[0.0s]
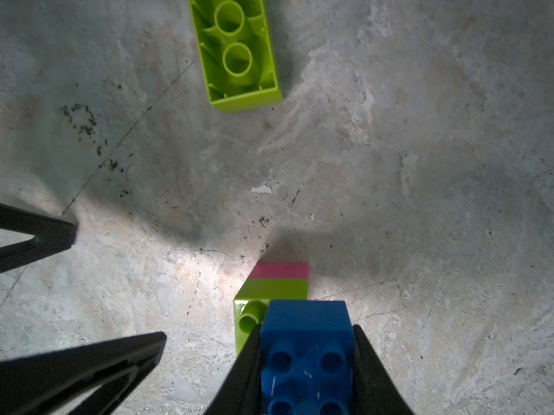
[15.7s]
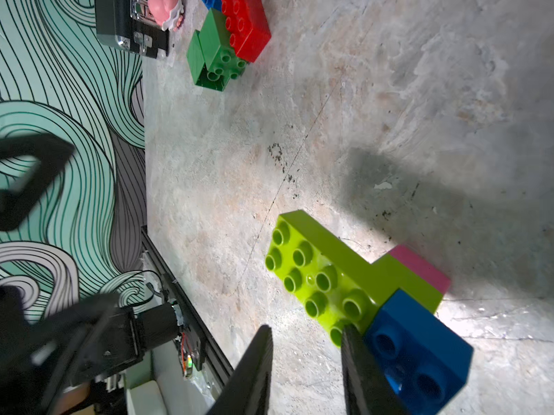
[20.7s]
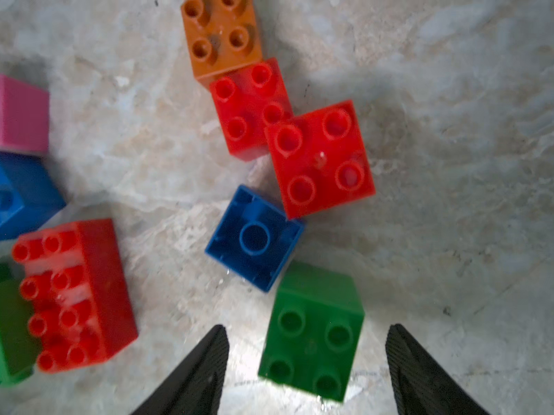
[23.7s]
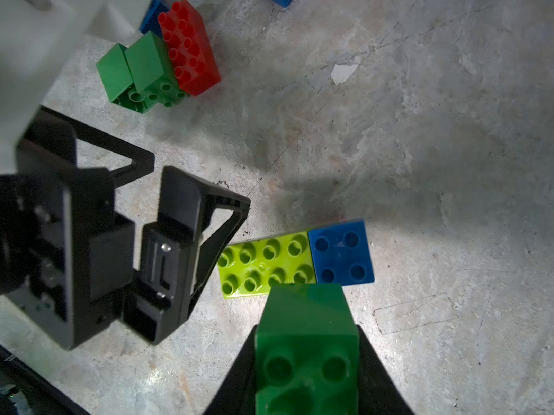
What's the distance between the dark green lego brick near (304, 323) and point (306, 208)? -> about 4.8 inches
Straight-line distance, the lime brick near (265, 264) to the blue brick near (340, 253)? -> about 1.9 inches
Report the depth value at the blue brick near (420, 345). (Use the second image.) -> about 2.8 inches
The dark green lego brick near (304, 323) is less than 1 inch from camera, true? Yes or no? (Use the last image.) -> no
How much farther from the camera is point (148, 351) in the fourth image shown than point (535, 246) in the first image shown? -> 5.7 inches
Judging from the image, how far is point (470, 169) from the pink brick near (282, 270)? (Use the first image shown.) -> about 4.4 inches
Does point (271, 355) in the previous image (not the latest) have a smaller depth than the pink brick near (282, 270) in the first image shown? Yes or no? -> yes
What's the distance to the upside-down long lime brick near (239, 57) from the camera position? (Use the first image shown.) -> about 4.2 inches
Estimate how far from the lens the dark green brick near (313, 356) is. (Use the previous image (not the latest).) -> about 3.1 inches
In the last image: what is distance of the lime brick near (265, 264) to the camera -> about 5.8 inches
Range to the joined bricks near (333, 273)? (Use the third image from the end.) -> about 3.7 inches
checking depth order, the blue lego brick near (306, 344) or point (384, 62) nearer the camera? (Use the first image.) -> the blue lego brick near (306, 344)
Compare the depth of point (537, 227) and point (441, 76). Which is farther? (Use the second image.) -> point (441, 76)
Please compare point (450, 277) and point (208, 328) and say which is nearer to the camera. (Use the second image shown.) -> point (450, 277)
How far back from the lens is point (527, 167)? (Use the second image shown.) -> about 3.5 inches
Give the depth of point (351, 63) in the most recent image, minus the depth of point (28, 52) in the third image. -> 1.3 inches
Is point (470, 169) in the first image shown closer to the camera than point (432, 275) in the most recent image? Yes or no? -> yes
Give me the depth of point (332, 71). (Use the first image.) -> about 4.6 inches
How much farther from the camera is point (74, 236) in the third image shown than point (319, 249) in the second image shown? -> 0.8 inches
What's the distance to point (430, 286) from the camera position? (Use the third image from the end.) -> about 4.0 inches
